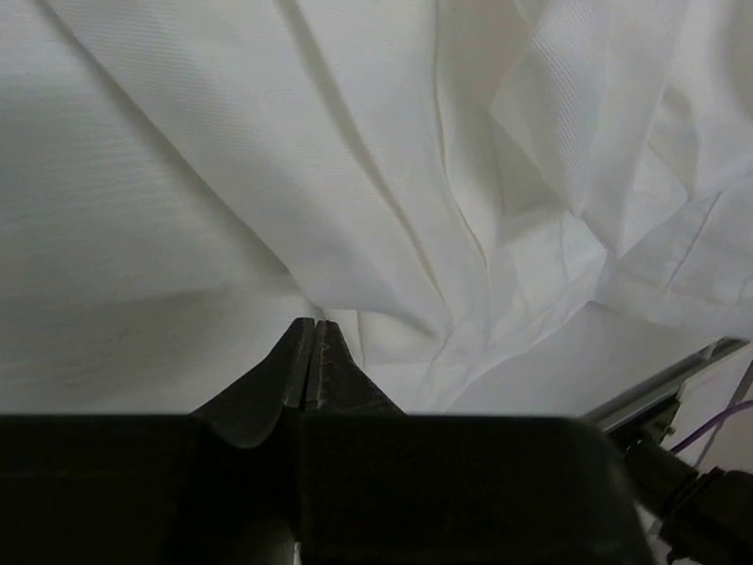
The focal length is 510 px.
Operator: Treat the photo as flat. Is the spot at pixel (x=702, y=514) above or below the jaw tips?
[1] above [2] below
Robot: [2]
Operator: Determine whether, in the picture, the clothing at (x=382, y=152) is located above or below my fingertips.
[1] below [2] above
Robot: [2]
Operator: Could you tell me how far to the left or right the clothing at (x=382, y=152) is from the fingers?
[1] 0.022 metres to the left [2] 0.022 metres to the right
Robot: [2]
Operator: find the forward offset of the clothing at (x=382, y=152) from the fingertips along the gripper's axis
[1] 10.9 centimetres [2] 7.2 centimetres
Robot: [2]
